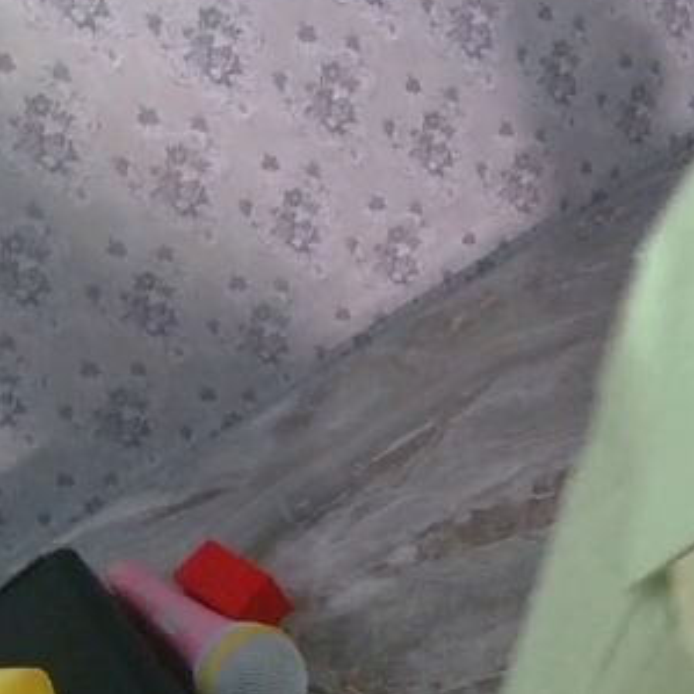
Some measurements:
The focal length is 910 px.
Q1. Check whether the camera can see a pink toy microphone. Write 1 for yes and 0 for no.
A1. 1

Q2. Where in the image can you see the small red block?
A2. (x=233, y=579)

